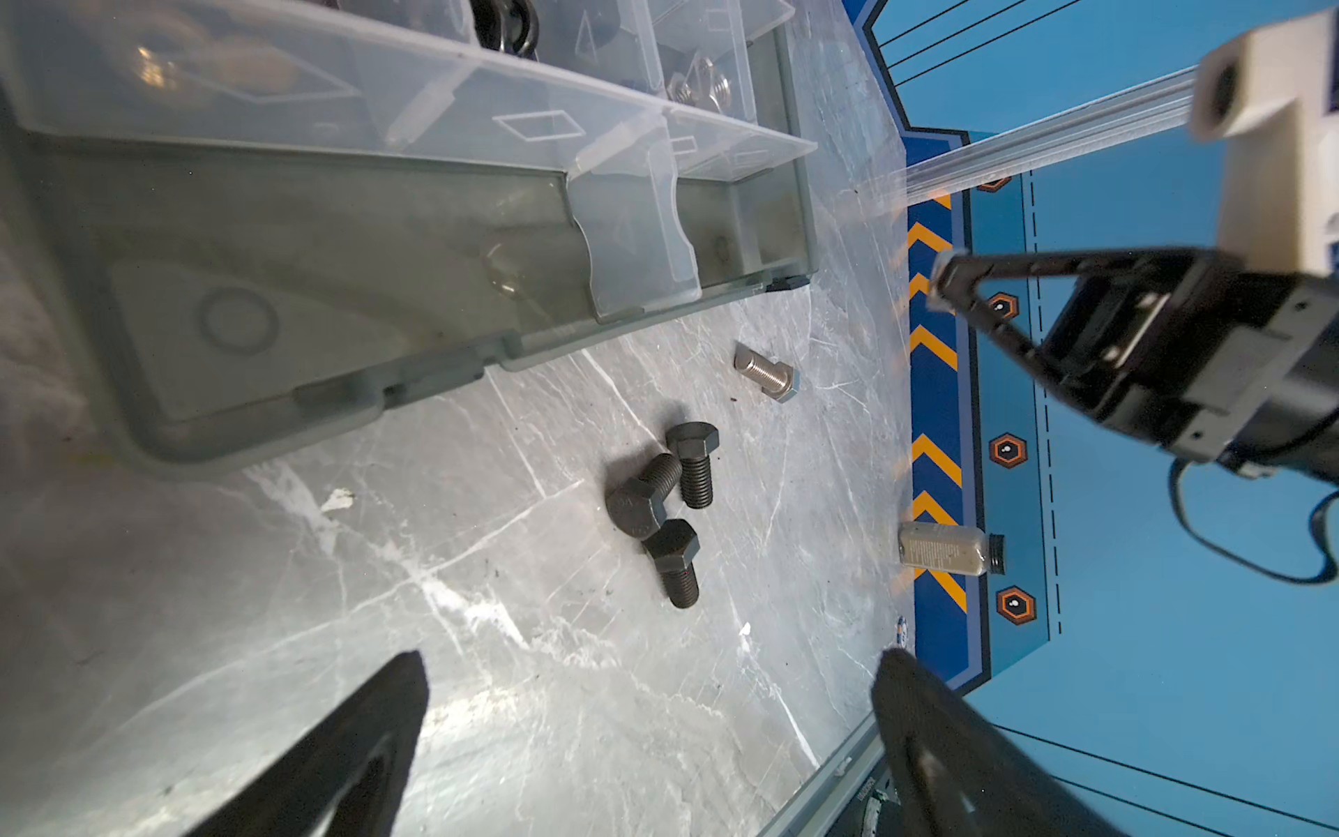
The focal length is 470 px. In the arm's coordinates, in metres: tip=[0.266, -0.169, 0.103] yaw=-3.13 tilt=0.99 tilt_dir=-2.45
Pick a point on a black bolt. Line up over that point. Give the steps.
Black bolt: pixel (690, 440)
Spot straight below the gripper: (431, 597)
Error right in the picture ≈ 0.119 m
Error up in the picture ≈ 0.050 m
Picture right, in the arm's axes = (cos(yaw), sin(yaw)) = (cos(-3.13), sin(-3.13)) = (-1.000, -0.012)
Picture up, in the arm's axes = (-sin(yaw), cos(yaw)) = (0.012, -1.000)
Move = error right × picture right + error up × picture up = 0.119 × (-1.000, -0.012) + 0.050 × (0.012, -1.000) = (-0.118, -0.051) m
Goal = tip + move = (0.266, -0.169) + (-0.118, -0.051) = (0.148, -0.220) m
Distance to move = √((-0.118)² + (-0.051)²) = 0.129 m
Lined up before moving (within 0.02 m)? 0.129 ≥ 0.02, so no
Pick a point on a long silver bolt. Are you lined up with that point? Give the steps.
Long silver bolt: pixel (774, 376)
Spot straight below the gripper: (431, 597)
Error right in the picture ≈ 0.213 m
Error up in the picture ≈ 0.091 m
Picture right, in the arm's axes = (cos(yaw), sin(yaw)) = (cos(-3.13), sin(-3.13)) = (-1.000, -0.012)
Picture up, in the arm's axes = (-sin(yaw), cos(yaw)) = (0.012, -1.000)
Move = error right × picture right + error up × picture up = 0.213 × (-1.000, -0.012) + 0.091 × (0.012, -1.000) = (-0.212, -0.094) m
Goal = tip + move = (0.266, -0.169) + (-0.212, -0.094) = (0.054, -0.263) m
Distance to move = √((-0.212)² + (-0.094)²) = 0.232 m
Lined up (within 0.02 m)? 0.232 ≥ 0.02, so no
